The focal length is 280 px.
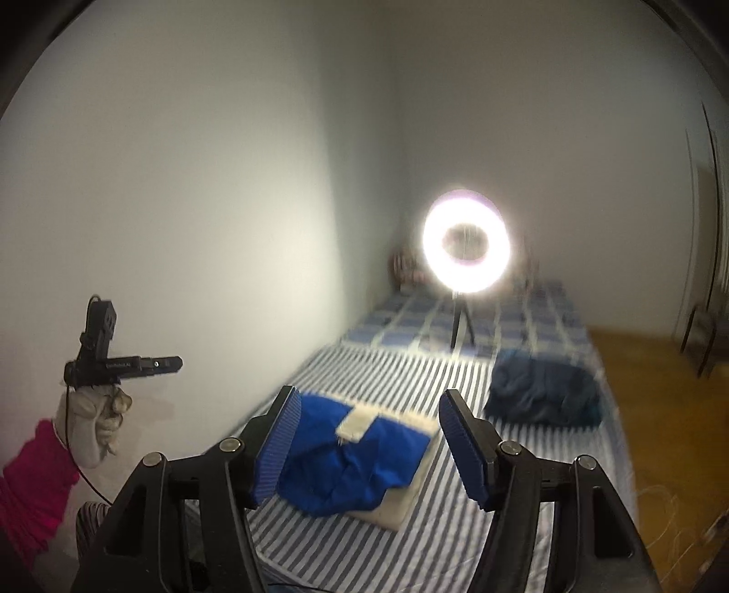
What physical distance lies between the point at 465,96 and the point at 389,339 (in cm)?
163.7

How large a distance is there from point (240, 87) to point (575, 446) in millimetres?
1215

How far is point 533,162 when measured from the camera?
4.467 ft

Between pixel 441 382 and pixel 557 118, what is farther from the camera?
pixel 557 118

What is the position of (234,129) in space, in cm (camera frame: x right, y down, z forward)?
(-34.1, -46.7, 55.0)

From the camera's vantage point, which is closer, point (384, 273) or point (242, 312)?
point (242, 312)

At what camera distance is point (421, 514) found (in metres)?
0.40

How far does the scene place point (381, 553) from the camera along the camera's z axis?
338mm

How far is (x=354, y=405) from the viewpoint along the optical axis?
626 millimetres

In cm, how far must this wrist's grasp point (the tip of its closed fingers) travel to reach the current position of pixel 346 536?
42.8

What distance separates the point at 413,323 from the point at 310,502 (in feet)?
2.83

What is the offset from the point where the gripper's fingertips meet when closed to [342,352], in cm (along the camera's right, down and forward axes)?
(-8.8, 10.2, 84.3)

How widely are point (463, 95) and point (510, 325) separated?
4.924 ft

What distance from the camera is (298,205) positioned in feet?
2.71

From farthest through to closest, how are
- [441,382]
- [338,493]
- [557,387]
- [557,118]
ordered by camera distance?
[557,118]
[441,382]
[557,387]
[338,493]

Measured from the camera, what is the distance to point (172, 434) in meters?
0.50

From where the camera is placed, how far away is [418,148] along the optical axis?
1632 mm

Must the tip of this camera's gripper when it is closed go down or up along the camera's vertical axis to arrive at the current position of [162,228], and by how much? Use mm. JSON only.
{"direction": "up", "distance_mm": 209}

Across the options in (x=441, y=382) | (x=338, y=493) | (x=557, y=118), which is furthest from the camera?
(x=557, y=118)

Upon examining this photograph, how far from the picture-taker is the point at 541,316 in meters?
1.13

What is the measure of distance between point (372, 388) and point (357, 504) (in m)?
0.40

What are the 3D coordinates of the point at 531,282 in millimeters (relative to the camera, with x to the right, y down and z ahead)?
(807, -150, 1226)

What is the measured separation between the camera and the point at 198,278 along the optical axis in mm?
552

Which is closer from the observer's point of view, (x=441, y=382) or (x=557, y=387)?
(x=557, y=387)

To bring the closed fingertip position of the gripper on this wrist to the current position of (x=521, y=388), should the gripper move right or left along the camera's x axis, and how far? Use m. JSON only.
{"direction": "right", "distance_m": 0.376}

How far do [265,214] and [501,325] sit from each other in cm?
96.8

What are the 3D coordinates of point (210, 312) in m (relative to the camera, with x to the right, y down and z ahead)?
(-0.375, 0.000, 0.596)
